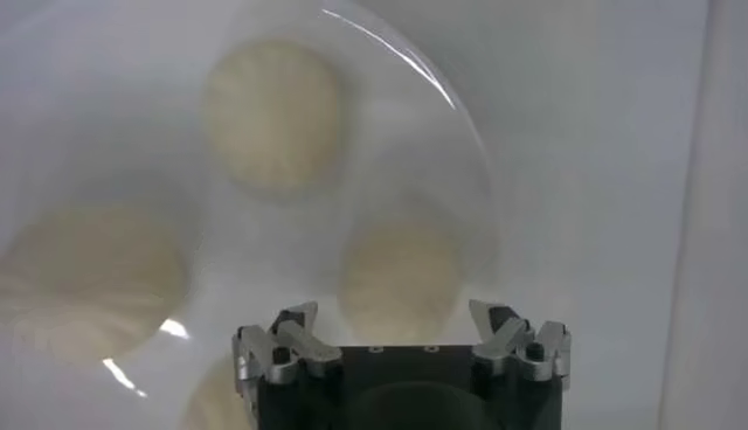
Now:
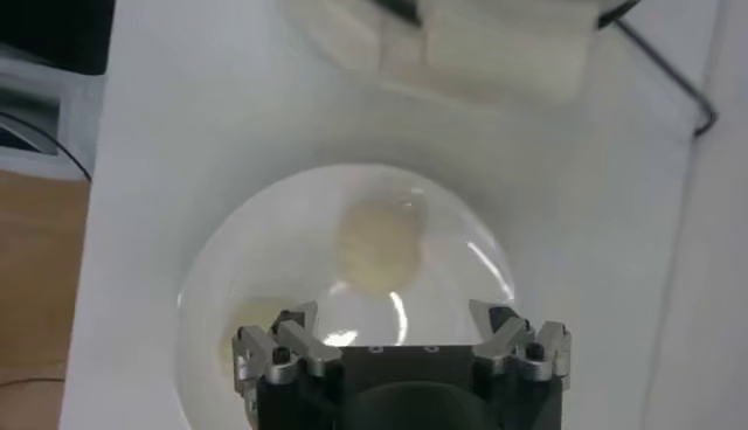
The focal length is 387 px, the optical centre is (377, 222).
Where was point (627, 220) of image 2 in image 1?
[635, 90]
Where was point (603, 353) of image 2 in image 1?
[614, 274]
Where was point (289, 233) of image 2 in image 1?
[126, 91]
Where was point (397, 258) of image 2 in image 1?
[313, 136]
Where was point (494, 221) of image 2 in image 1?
[457, 86]
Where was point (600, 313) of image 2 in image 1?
[607, 220]
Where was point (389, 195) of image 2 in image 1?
[289, 31]
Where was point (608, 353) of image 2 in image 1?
[620, 274]
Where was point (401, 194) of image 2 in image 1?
[308, 29]
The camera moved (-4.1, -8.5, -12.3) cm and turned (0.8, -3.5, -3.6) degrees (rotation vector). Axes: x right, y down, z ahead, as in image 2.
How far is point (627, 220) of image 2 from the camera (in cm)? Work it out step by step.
In image 1: (635, 90)
Lens distortion: small
With the camera's turn undone = (635, 90) rotated by (-0.8, 3.5, 3.6) degrees = (677, 108)
Disparity in y = 108 - 220 = -112 px
Pixels from centre = 108 - 222 = -114 px
Depth = (focal length * move down - pixels from centre * move ahead) / disparity = (387 * (-8.5) - (-114) * (-12.3)) / (-112) = (-3289.5 - 1402.2) / (-112) = -4691.7 / (-112) = 41.9 cm
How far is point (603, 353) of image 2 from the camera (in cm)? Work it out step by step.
In image 1: (614, 274)
Lens distortion: small
With the camera's turn undone = (614, 274) rotated by (-0.8, 3.5, 3.6) degrees = (644, 298)
Disparity in y = 298 - 353 = -55 px
Pixels from centre = 298 - 222 = 76 px
Depth = (focal length * move down - pixels from centre * move ahead) / disparity = (387 * (-8.5) - 76 * (-12.3)) / (-55) = (-3289.5 - (-934.8)) / (-55) = -2354.7 / (-55) = 42.8 cm
